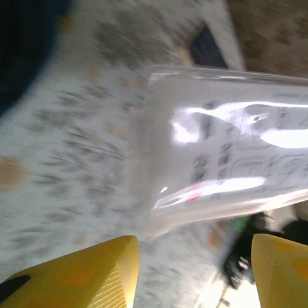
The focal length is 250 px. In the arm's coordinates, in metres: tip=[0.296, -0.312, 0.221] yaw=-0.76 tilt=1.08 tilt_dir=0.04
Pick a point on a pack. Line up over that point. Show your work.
Pack: at (259, 154)
Spot straight below the gripper: (10, 229)
Error right in the image ≈ 0.051 m
Error up in the image ≈ 0.043 m
Image right, in the arm's axes = (cos(yaw), sin(yaw)) = (cos(-0.76), sin(-0.76)) = (0.725, -0.689)
Image up, in the arm's axes = (-sin(yaw), cos(yaw)) = (0.689, 0.725)
Move = error right × image right + error up × image up = 0.051 × (0.725, -0.689) + 0.043 × (0.689, 0.725) = (0.067, -0.004) m
New position = tip + move = (0.296, -0.312) + (0.067, -0.004) = (0.363, -0.316) m
Distance to move = √(0.067² + (-0.004)²) = 0.067 m
Already lined up (within 0.02 m)? 0.067 ≥ 0.02, so no
